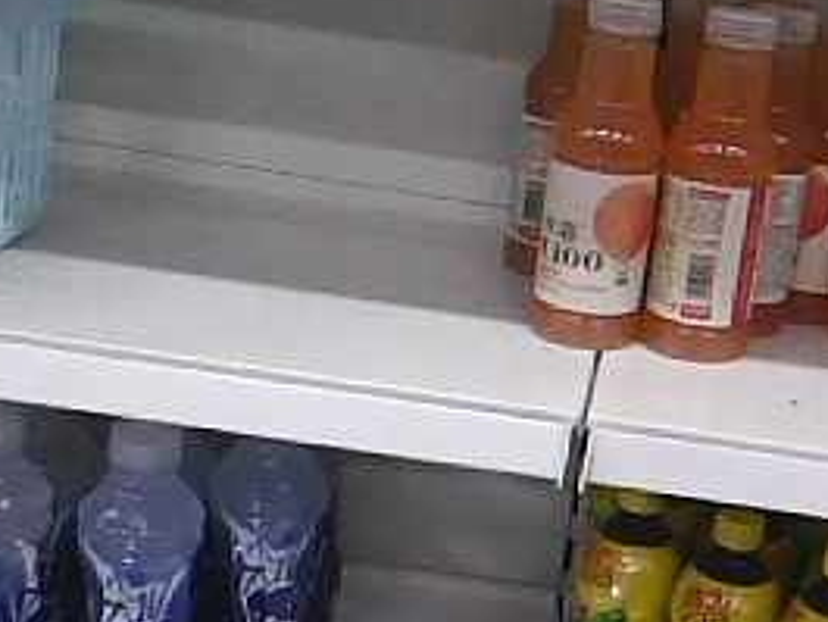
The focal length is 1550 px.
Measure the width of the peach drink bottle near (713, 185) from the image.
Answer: I'd put it at 0.056 m.
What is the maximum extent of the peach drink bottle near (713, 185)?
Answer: It's about 0.195 m long.
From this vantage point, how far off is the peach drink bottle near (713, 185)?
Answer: Close to 0.860 m.
